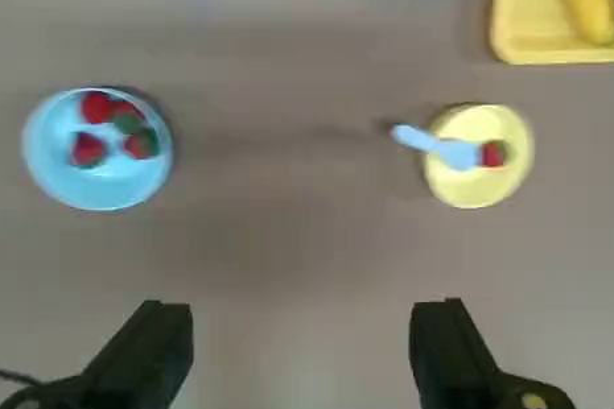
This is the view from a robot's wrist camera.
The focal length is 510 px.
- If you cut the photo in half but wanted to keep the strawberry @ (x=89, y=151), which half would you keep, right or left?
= left
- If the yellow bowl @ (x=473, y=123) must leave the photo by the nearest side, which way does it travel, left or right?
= right
